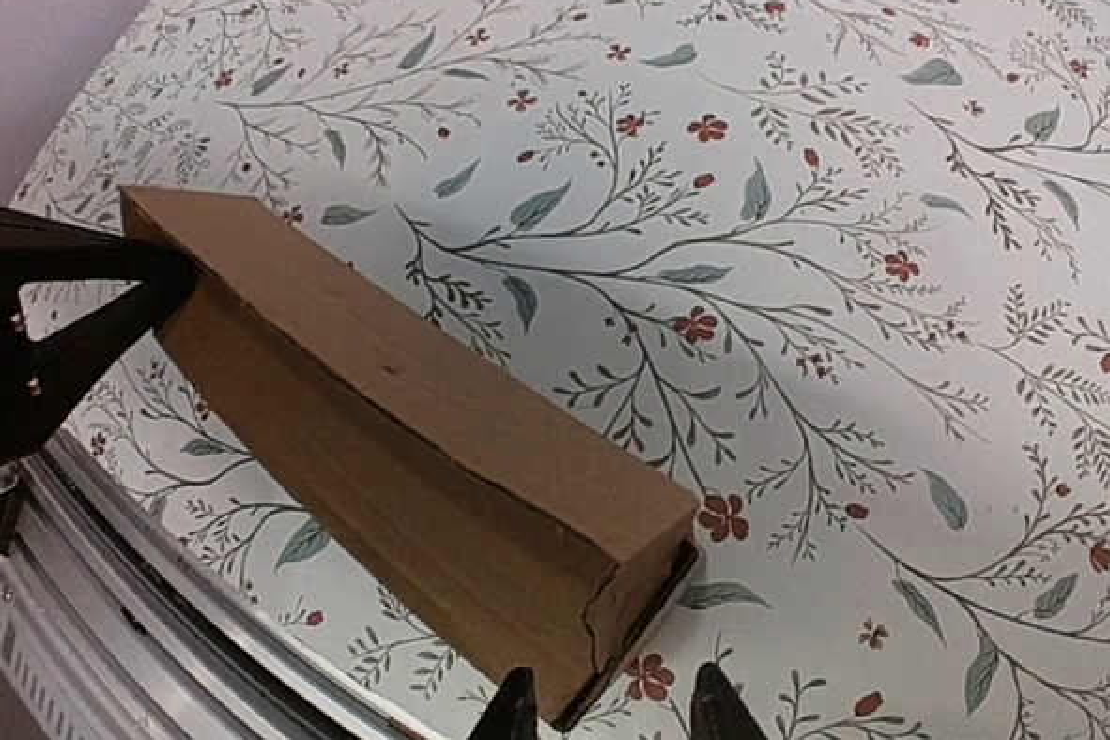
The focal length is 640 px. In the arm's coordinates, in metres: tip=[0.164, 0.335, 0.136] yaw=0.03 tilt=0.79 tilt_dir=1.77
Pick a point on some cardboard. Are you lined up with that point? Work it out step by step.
Cardboard: at (536, 543)
Going straight down, the gripper lands at: (673, 632)
Offset right in the picture ~ -0.020 m
Offset up in the picture ~ 0.027 m
Picture right, in the arm's axes = (cos(yaw), sin(yaw)) = (cos(0.03), sin(0.03)) = (1.000, 0.030)
Picture up, in the arm's axes = (-sin(yaw), cos(yaw)) = (-0.030, 1.000)
Move = offset right * picture right + offset up * picture up = -0.020 * (1.000, 0.030) + 0.027 * (-0.030, 1.000) = (-0.021, 0.026) m
New position = tip + move = (0.164, 0.335) + (-0.021, 0.026) = (0.143, 0.361) m
Distance to move = sqrt((-0.021)**2 + 0.026**2) = 0.033 m
Lined up (within 0.02 m)? 0.033 >= 0.02, so no
